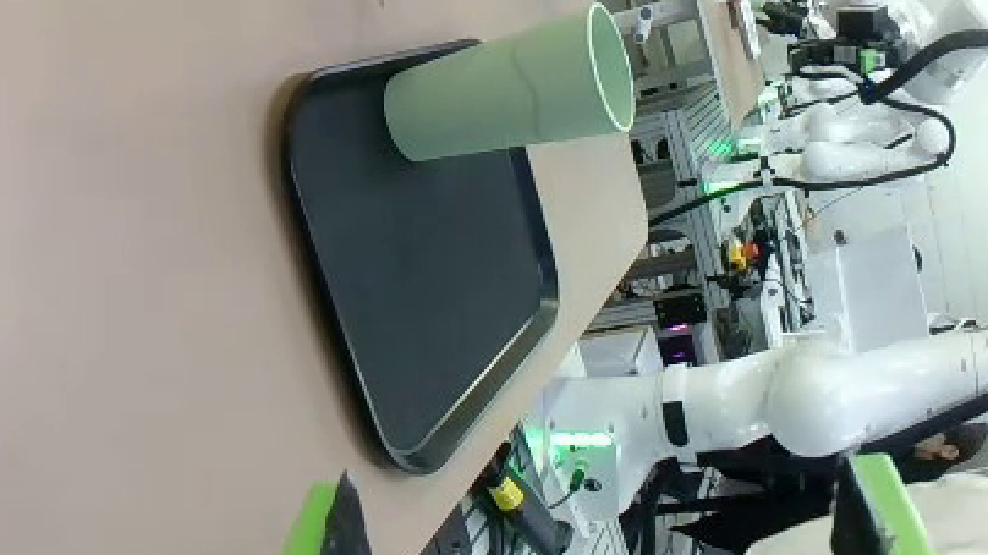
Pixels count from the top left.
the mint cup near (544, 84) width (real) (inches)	2.8
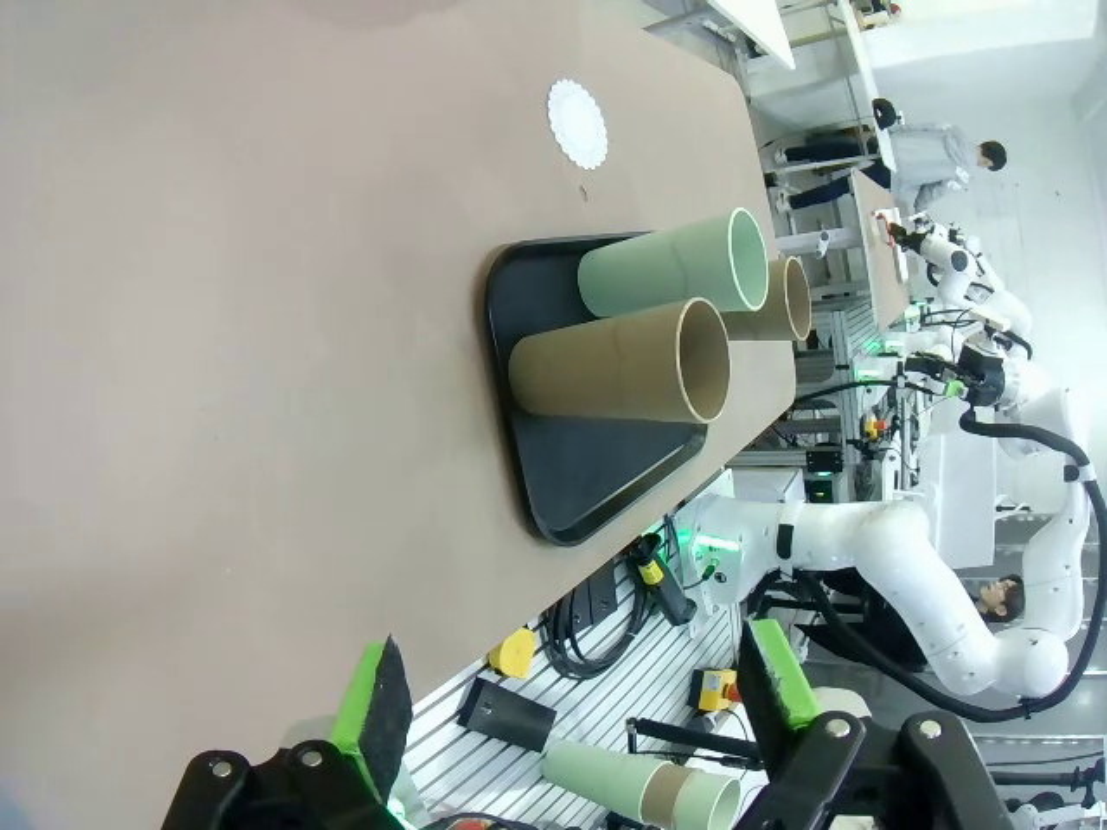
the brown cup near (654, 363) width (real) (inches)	2.8
